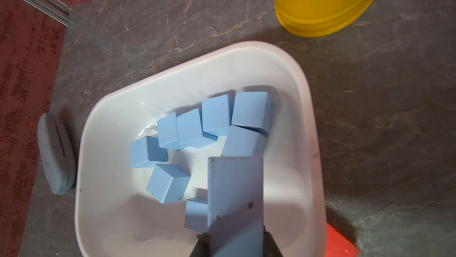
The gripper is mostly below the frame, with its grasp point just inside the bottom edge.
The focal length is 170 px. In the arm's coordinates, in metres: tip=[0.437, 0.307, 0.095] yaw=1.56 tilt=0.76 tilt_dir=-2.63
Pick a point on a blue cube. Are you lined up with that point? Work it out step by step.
Blue cube: at (218, 106)
Where the gripper would land if lowered straight down: (233, 244)
Gap right in the picture ≈ -0.036 m
Gap up in the picture ≈ 0.099 m
Picture right, in the arm's axes = (cos(yaw), sin(yaw)) = (cos(1.56), sin(1.56)) = (0.011, 1.000)
Picture up, in the arm's axes = (-sin(yaw), cos(yaw)) = (-1.000, 0.011)
Move = gap right × picture right + gap up × picture up = -0.036 × (0.011, 1.000) + 0.099 × (-1.000, 0.011) = (-0.099, -0.035) m
Target = tip + move = (0.437, 0.307) + (-0.099, -0.035) = (0.338, 0.272) m
Distance to move = √((-0.099)² + (-0.035)²) = 0.105 m
Lined up (within 0.02 m)? 0.105 ≥ 0.02, so no
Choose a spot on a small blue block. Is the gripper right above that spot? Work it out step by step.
Small blue block: at (147, 154)
Where the gripper would land if lowered straight down: (233, 244)
Gap right in the picture ≈ -0.129 m
Gap up in the picture ≈ 0.060 m
Picture right, in the arm's axes = (cos(yaw), sin(yaw)) = (cos(1.56), sin(1.56)) = (0.011, 1.000)
Picture up, in the arm's axes = (-sin(yaw), cos(yaw)) = (-1.000, 0.011)
Move = gap right × picture right + gap up × picture up = -0.129 × (0.011, 1.000) + 0.060 × (-1.000, 0.011) = (-0.061, -0.128) m
Target = tip + move = (0.437, 0.307) + (-0.061, -0.128) = (0.376, 0.179) m
Distance to move = √((-0.061)² + (-0.128)²) = 0.142 m
Lined up (within 0.02 m)? 0.142 ≥ 0.02, so no
